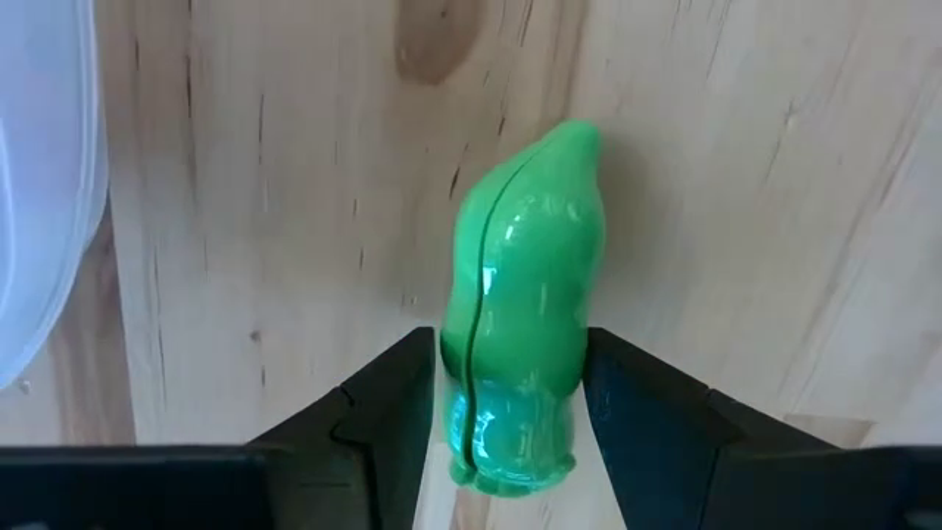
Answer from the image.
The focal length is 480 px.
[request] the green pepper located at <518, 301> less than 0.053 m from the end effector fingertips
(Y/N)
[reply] Y.
